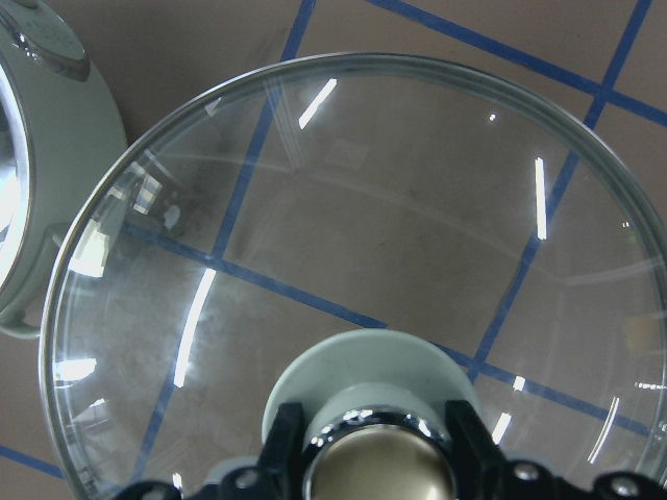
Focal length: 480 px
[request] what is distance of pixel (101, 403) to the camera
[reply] ~21.1 centimeters
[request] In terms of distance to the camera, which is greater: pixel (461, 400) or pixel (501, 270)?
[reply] Pixel (501, 270)
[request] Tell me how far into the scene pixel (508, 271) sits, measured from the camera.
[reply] ~38.4 centimeters
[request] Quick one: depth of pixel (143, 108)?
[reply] ~38.0 centimeters
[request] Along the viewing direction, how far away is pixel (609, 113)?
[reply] ~37.1 centimeters
